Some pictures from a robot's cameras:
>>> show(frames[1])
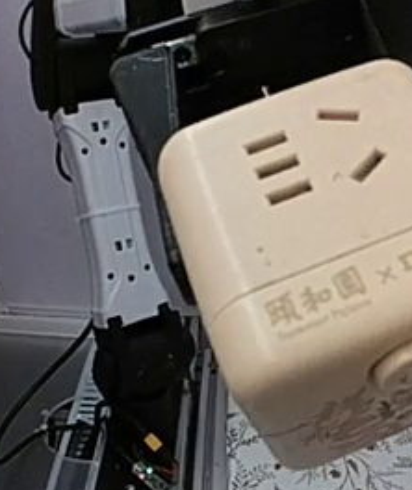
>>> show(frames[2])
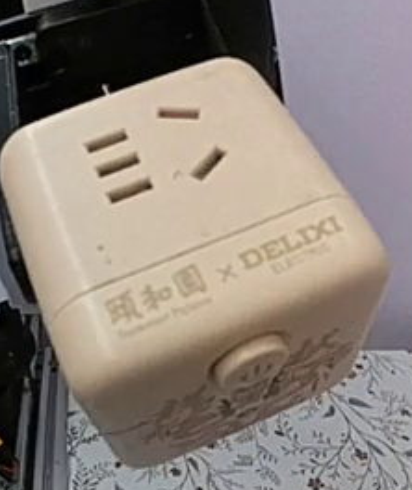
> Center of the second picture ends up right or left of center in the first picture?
right
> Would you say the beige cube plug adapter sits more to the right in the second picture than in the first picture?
no
